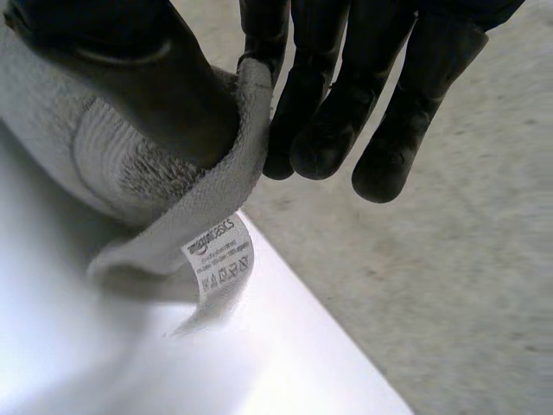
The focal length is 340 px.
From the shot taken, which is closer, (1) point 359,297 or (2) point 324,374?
(2) point 324,374

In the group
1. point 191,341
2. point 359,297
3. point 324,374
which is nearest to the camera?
point 191,341

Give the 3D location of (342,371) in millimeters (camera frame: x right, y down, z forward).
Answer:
(101, 242, 493)

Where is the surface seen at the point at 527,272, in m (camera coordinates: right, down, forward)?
(0.382, 0.102, 0.507)

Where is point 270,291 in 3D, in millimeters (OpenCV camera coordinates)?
(-4, 132, 516)

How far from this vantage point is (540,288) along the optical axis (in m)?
0.50

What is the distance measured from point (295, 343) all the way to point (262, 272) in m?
0.12

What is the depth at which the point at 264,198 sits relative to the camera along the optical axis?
2.192 ft

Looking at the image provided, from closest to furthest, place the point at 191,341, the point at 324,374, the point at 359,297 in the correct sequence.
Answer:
the point at 191,341 < the point at 324,374 < the point at 359,297

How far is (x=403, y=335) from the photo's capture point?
0.57m

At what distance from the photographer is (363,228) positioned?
0.60 meters

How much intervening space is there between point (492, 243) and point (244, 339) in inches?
16.10

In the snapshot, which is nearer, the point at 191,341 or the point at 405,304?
the point at 191,341

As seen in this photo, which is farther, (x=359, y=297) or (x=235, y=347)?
(x=359, y=297)

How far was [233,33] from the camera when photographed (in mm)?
694

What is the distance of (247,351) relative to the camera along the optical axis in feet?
1.22

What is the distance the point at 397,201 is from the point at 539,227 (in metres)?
0.20

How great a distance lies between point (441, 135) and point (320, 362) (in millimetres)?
400

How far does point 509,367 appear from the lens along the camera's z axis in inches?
20.32

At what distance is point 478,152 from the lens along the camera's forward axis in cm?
53.2

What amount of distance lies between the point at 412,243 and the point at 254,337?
1.047 ft

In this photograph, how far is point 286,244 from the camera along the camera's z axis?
0.65m

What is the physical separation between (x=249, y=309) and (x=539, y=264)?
434mm
